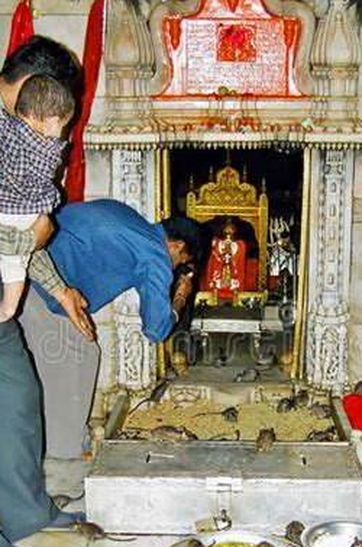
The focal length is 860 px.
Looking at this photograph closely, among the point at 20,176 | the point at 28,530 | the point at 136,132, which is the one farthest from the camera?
the point at 136,132

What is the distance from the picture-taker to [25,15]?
5.62m

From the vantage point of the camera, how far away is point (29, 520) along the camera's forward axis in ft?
14.1

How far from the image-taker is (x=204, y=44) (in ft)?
18.9

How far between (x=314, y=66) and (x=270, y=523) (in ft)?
9.75

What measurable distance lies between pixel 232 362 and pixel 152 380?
58 cm

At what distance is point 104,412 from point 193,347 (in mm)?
775

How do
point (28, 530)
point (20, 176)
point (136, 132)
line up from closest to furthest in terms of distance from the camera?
point (20, 176), point (28, 530), point (136, 132)

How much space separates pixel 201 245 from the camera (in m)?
5.31

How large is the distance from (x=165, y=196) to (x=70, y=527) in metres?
2.45

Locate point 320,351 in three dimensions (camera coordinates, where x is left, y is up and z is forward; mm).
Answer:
(-967, -541, 5912)

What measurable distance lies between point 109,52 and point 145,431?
241 centimetres

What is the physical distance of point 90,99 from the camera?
18.9ft

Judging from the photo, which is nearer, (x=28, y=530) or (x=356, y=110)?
(x=28, y=530)

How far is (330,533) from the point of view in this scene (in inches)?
162

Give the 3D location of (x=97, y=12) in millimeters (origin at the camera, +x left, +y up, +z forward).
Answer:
(526, 1652, 5632)

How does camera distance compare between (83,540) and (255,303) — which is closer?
(83,540)

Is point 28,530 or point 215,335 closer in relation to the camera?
point 28,530

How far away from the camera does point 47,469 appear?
5173 mm

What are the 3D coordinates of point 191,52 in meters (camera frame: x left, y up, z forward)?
(-0.07, 1.44, 5.77)

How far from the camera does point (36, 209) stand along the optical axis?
3718 mm

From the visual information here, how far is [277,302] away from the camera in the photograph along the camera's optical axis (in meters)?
6.25

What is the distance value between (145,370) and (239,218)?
1.27 metres
